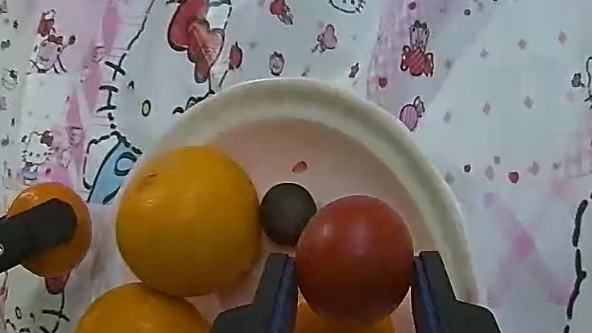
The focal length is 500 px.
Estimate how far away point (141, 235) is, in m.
0.179
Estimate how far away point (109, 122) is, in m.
0.267
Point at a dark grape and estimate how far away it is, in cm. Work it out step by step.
Position in the image: (287, 213)
Edge pixels: (268, 239), (301, 185)
Size in the image = √((301 − 268)² + (239 − 185)²) = 63 px
True size ≈ 2.5 cm
Depth = focal length × true size ÷ size in the image = 500 × 2.5 ÷ 63 = 19.8 cm
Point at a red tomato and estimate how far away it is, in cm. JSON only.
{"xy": [356, 257], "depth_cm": 11.0}
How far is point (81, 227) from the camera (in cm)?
19.1
